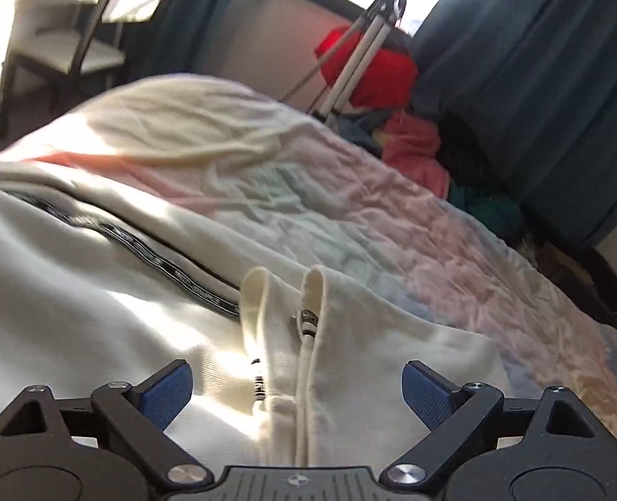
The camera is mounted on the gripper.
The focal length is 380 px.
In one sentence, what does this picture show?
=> A two-sided gripper is held over a rumpled cream garment lying on a pastel multicoloured cloth, with a chair, a heap of fabric and curtains in the background.
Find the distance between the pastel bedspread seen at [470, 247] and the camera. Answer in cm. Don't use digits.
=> Sixty-eight centimetres
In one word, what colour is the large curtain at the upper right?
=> Blue
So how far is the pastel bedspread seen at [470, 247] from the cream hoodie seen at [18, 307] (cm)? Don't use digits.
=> Seventy-one centimetres
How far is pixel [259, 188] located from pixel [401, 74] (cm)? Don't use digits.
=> One hundred six centimetres
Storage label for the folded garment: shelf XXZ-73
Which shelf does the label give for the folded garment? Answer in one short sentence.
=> The garment goes on shelf XXZ-73.
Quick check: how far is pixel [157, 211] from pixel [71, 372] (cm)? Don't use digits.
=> Sixteen centimetres
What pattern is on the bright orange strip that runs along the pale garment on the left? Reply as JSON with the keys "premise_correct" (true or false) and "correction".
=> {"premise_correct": false, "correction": "The strip along the garment is dark, not bright orange."}
